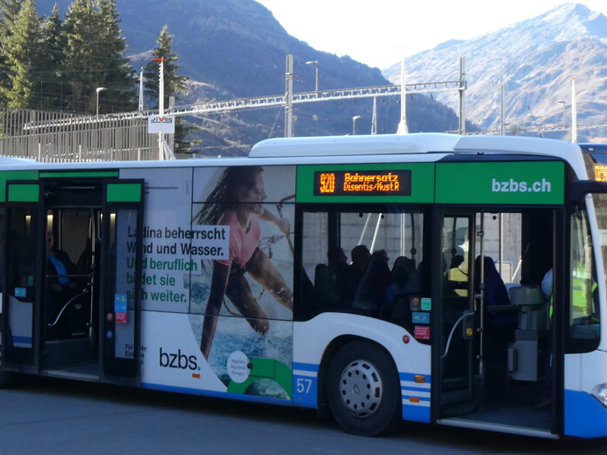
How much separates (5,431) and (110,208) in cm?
322

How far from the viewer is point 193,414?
13596 millimetres

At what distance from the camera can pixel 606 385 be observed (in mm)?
10527

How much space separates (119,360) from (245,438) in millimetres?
2675

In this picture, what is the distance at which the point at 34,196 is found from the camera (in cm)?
1505

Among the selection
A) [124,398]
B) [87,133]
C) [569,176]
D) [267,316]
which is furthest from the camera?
[87,133]

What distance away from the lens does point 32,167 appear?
15187 mm

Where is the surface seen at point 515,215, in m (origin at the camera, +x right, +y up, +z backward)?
(2.18, 0.13, -12.32)

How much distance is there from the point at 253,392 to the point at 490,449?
8.74 feet

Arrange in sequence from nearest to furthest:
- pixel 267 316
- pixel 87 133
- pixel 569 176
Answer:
pixel 569 176 → pixel 267 316 → pixel 87 133

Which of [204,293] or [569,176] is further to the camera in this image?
[204,293]

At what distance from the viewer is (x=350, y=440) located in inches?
463

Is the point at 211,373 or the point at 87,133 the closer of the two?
the point at 211,373

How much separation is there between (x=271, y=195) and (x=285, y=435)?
8.27 feet

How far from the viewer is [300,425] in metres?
12.8

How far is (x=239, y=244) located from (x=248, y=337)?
1015 millimetres

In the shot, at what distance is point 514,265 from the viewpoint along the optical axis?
524 inches

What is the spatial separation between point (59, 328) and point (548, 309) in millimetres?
6515

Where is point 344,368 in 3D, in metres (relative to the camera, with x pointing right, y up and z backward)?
(0.41, -1.42, -12.08)

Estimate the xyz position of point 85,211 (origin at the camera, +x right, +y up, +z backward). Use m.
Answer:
(-2.73, 0.20, -14.94)

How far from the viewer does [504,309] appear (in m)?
12.2

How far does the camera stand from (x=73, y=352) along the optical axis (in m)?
15.0

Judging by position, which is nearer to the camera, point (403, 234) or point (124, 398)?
point (403, 234)
